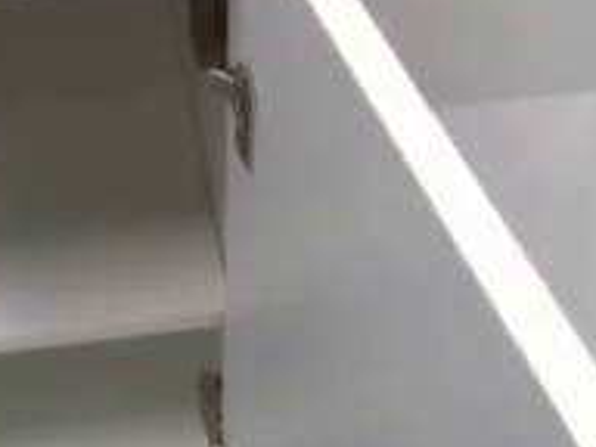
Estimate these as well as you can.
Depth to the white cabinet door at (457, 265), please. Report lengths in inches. Roughly 11.6 in from the viewpoint.
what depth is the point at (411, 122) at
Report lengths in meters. I'd estimate 0.311 m.
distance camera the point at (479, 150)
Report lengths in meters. The camera is 1.307 m from the point at (479, 150).
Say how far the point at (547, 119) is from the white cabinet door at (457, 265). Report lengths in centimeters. Approximately 108.5 cm.
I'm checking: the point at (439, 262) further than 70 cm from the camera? No
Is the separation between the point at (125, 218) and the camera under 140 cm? Yes
